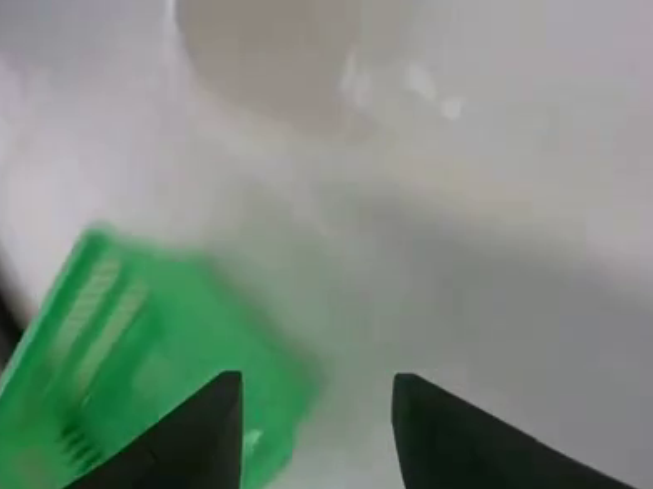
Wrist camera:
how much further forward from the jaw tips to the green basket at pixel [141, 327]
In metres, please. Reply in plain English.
In the pointing direction, the distance still to close between the jaws and the green basket at pixel [141, 327] is 0.157 m.

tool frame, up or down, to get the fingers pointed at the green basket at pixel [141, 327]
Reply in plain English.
To aim directly at the green basket at pixel [141, 327], the end effector must shift, in its own frame, down.

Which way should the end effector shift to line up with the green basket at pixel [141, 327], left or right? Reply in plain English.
In this image, the green basket at pixel [141, 327] sits on the gripper's left.

